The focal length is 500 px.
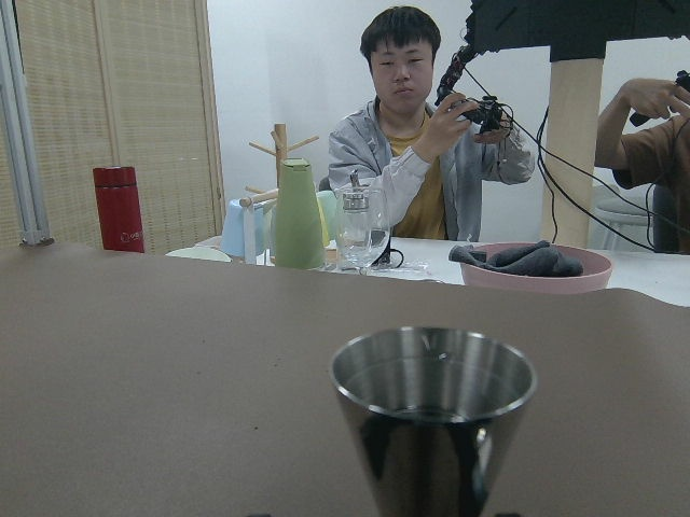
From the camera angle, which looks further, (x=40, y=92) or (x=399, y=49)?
(x=40, y=92)

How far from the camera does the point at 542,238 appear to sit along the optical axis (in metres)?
1.075

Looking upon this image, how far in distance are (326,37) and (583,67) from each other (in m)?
1.765

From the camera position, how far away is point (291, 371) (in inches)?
14.46

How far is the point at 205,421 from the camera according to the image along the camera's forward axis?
12.02 inches

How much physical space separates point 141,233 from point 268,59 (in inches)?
80.42

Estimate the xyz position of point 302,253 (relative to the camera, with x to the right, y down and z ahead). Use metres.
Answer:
(-0.059, -0.011, 0.693)

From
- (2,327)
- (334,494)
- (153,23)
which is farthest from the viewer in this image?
(153,23)

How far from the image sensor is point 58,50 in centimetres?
135.9

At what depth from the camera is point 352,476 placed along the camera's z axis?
253 mm

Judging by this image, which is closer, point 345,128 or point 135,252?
point 135,252

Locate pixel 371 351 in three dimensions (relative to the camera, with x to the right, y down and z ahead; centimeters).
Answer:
(0.7, 2.4, 13.6)

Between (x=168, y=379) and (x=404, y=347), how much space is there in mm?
269

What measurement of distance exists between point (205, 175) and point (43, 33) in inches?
28.78

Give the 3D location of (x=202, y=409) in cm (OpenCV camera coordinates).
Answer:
(-9.1, 9.4, 31.8)

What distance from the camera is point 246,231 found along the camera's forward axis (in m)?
0.799

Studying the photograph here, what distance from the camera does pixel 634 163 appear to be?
1258mm

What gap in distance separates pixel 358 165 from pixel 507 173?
14.69 inches

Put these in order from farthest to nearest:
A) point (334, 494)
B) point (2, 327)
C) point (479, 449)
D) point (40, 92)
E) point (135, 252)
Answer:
point (40, 92) > point (135, 252) > point (2, 327) > point (334, 494) > point (479, 449)

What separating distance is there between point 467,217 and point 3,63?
101.0cm

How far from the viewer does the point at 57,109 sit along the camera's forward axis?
136.9 centimetres

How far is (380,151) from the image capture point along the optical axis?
4.267ft

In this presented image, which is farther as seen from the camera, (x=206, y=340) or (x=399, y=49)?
(x=399, y=49)
